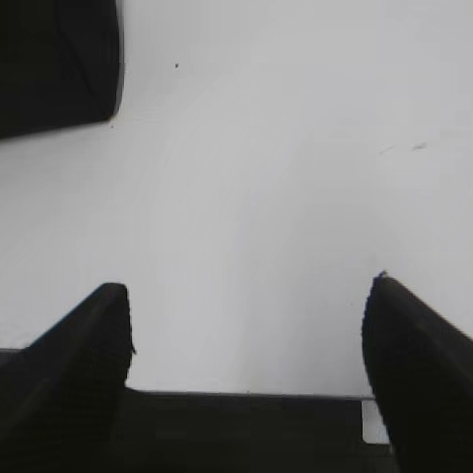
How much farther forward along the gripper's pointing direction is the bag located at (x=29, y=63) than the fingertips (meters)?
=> 0.257
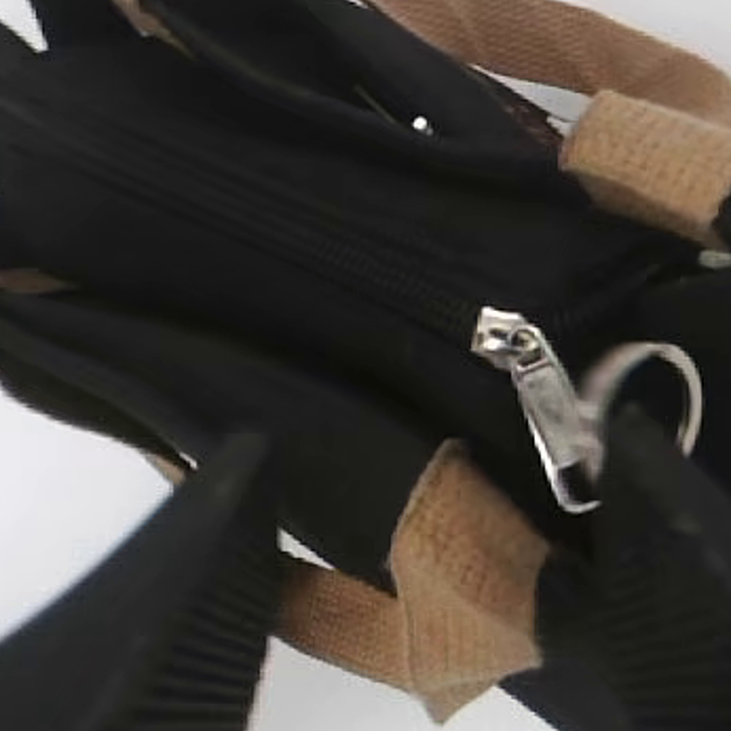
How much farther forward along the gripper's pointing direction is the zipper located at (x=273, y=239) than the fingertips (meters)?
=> 0.071
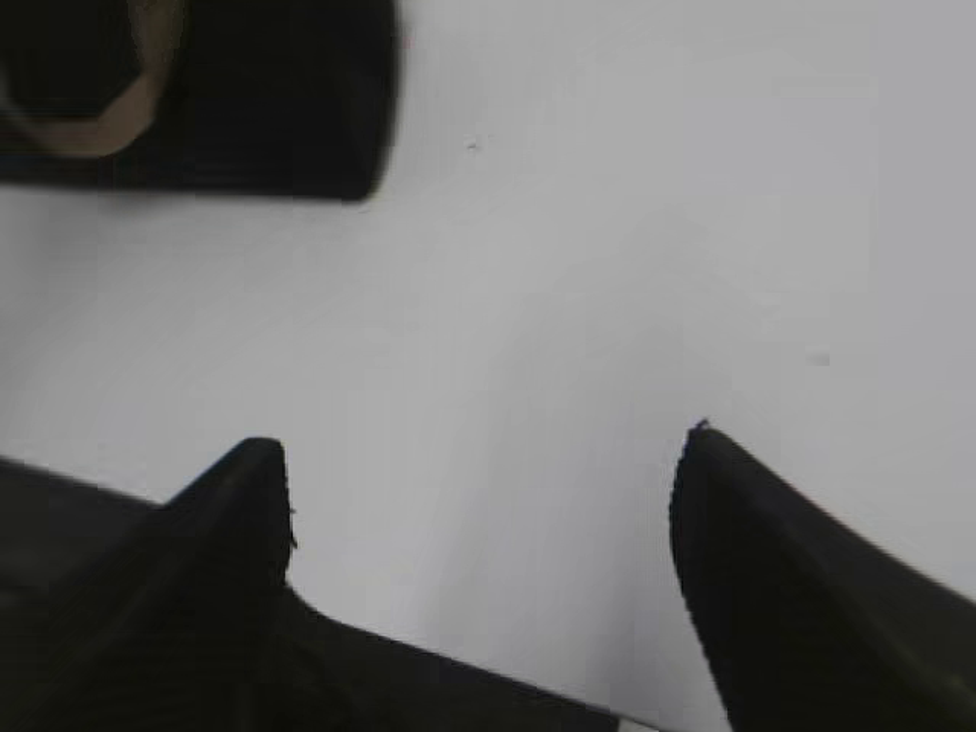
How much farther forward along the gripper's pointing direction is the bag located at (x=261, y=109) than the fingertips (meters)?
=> 0.267
